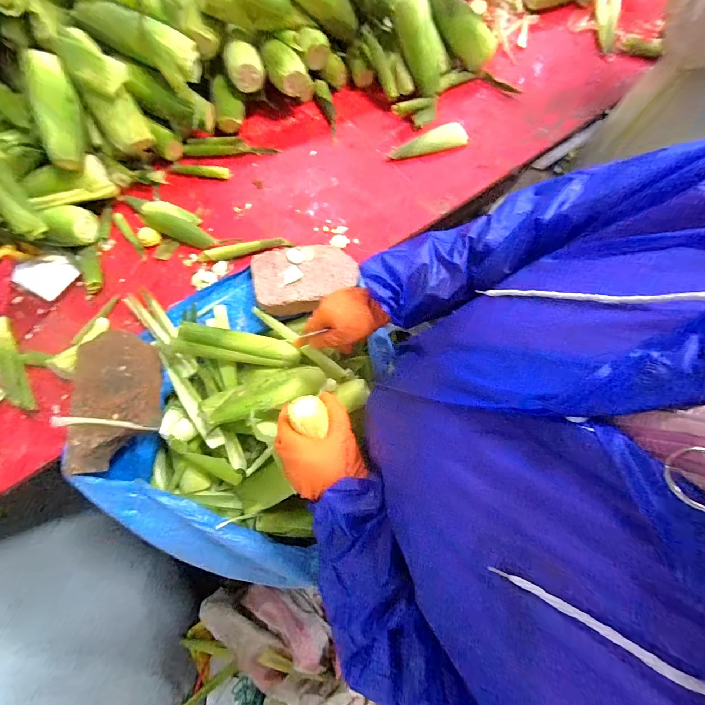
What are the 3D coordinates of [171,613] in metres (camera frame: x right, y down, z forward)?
(-0.516, 0.742, 0.942)

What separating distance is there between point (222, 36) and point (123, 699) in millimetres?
1367

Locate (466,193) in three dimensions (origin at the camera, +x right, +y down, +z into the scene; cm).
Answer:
(24.4, -34.2, 71.1)

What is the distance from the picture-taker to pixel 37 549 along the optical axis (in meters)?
0.72

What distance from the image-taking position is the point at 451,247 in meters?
0.39

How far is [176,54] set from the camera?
59.1cm

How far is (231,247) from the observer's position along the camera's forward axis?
0.62 meters

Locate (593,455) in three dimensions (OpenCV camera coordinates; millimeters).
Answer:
(119, 51, 164)

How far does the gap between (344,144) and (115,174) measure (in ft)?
1.55

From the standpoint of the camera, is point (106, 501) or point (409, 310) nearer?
point (409, 310)

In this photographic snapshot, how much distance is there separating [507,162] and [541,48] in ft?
1.23

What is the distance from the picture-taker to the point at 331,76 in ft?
2.51

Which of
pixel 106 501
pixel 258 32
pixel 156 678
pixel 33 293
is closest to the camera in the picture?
pixel 106 501

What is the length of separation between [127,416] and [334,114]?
756mm

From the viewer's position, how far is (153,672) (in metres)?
0.80

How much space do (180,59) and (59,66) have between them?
0.622 feet

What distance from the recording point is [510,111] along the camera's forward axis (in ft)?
2.58

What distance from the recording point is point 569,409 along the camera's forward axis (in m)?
0.17

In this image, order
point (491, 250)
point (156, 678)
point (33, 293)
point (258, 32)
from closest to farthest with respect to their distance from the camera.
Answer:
point (491, 250) → point (33, 293) → point (258, 32) → point (156, 678)

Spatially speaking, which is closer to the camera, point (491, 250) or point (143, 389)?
point (491, 250)

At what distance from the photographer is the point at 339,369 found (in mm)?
616

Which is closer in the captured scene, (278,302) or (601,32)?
(278,302)

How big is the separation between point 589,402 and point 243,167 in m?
0.76
